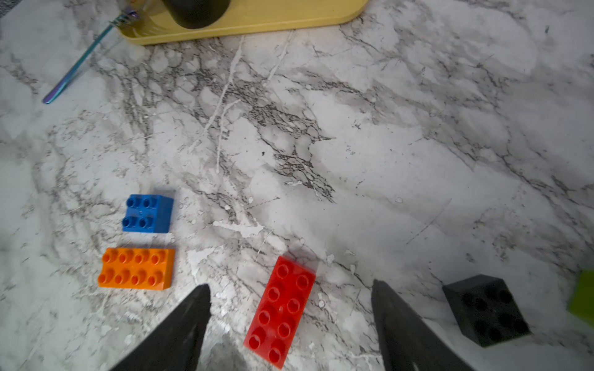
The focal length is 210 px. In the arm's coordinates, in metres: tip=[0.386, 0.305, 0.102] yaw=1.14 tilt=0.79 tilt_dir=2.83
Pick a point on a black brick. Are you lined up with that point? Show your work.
Black brick: pixel (484, 309)
Where the gripper would land if lowered vertically: (300, 281)
Error right in the image ≈ 0.122 m
Error up in the image ≈ -0.013 m
Image right, in the arm's axes = (cos(yaw), sin(yaw)) = (cos(1.14), sin(1.14)) = (0.418, 0.909)
Image up, in the arm's axes = (-sin(yaw), cos(yaw)) = (-0.909, 0.418)
Move = error right × image right + error up × image up = 0.122 × (0.418, 0.909) + (-0.013) × (-0.909, 0.418) = (0.063, 0.105) m
Target = tip + move = (0.386, 0.305) + (0.063, 0.105) = (0.449, 0.410) m
Length of the move = √(0.063² + 0.105²) = 0.122 m
Lined up (within 0.02 m)? 0.122 ≥ 0.02, so no
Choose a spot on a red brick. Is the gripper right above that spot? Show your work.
Red brick: pixel (279, 311)
Where the gripper would land if lowered vertically: (300, 281)
Error right in the image ≈ -0.016 m
Error up in the image ≈ -0.020 m
Image right, in the arm's axes = (cos(yaw), sin(yaw)) = (cos(1.14), sin(1.14)) = (0.418, 0.909)
Image up, in the arm's axes = (-sin(yaw), cos(yaw)) = (-0.909, 0.418)
Move = error right × image right + error up × image up = -0.016 × (0.418, 0.909) + (-0.020) × (-0.909, 0.418) = (0.011, -0.023) m
Target = tip + move = (0.386, 0.305) + (0.011, -0.023) = (0.397, 0.282) m
Length of the move = √(0.011² + (-0.023)²) = 0.025 m
Lined up (within 0.02 m)? 0.025 ≥ 0.02, so no
